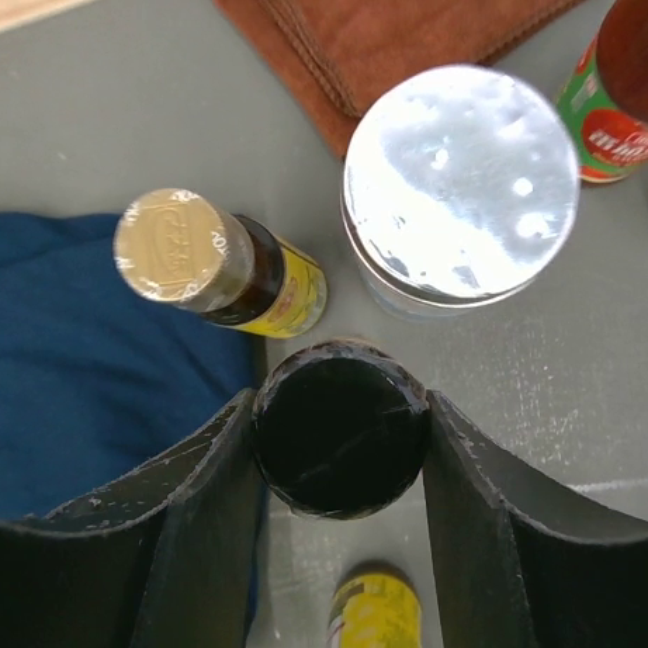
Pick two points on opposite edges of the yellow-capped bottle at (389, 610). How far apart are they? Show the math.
True size ≈ 4.2 cm
Endpoints: (331, 610), (422, 610)
Size in the image = 422 - 331 = 91 px
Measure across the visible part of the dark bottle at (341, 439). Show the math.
True size ≈ 4.0 cm
Endpoints: (341, 340), (341, 519)
Size in the image = 519 - 340 = 179 px
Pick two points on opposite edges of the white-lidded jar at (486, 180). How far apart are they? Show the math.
True size ≈ 5.6 cm
Endpoints: (343, 213), (576, 160)
Size in the image = sqrt((576 - 343)^2 + (213 - 160)^2) = 239 px
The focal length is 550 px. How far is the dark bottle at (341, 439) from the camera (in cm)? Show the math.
Distance from the camera = focal length * true size / size in the image = 550 * 4.0 / 179 = 12.3 cm
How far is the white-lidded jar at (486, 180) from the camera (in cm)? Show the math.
Distance from the camera = focal length * true size / size in the image = 550 * 5.6 / 239 = 12.9 cm
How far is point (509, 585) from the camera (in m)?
0.065
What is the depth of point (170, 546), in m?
0.066
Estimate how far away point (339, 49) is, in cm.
27.0
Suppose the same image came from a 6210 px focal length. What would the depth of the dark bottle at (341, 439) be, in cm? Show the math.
Distance from the camera = focal length * true size / size in the image = 6210 * 4.0 / 179 = 138.8 cm
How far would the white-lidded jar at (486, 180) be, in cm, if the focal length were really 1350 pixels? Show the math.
Distance from the camera = focal length * true size / size in the image = 1350 * 5.6 / 239 = 31.6 cm
